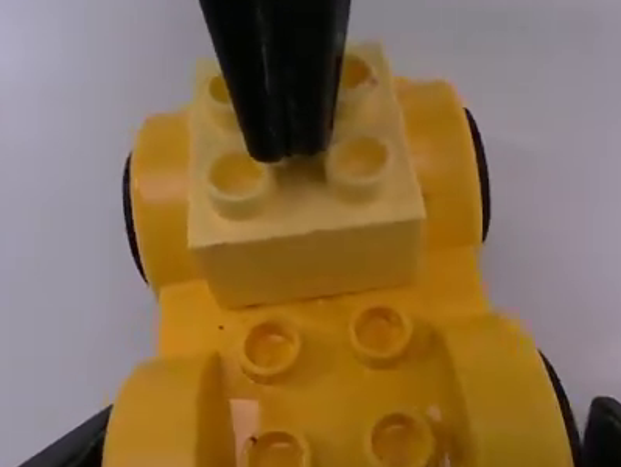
> Estimate the distance between the camera and the pale yellow brick at x=302, y=246.
Roughly 8.5 cm
> Point x=447, y=175 and point x=19, y=131: which is further from the camera?
Point x=19, y=131
> Say the depth of point x=520, y=274.
Roughly 11.7 cm
> Say the depth of point x=268, y=424.
Roughly 8.5 cm
> What's the camera's distance to point x=315, y=10?
Roughly 6.9 cm
> I'd like the distance from the camera to point x=193, y=410.
Roughly 7.8 cm
> Distance of point x=44, y=245 from the lens?
Roughly 13.4 cm
